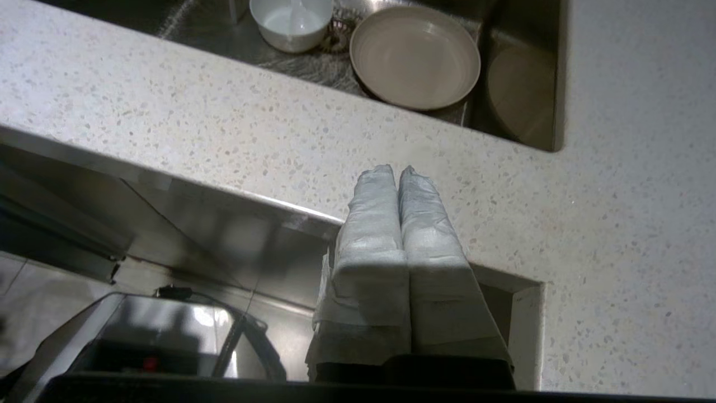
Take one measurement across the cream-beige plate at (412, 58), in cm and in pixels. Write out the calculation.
Real size ≈ 19.5 cm
Opposite edges: (351, 58), (479, 58)
Size in the image = 479 - 351 = 128 px
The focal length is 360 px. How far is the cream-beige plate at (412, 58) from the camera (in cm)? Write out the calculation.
Depth = focal length · real size / size in the image = 360 · 19.5 / 128 = 54.8 cm
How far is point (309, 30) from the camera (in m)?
0.54
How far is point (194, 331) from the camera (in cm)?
75.1
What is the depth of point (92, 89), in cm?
24.4
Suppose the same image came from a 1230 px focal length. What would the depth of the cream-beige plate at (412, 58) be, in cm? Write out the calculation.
Depth = focal length · real size / size in the image = 1230 · 19.5 / 128 = 187.4 cm
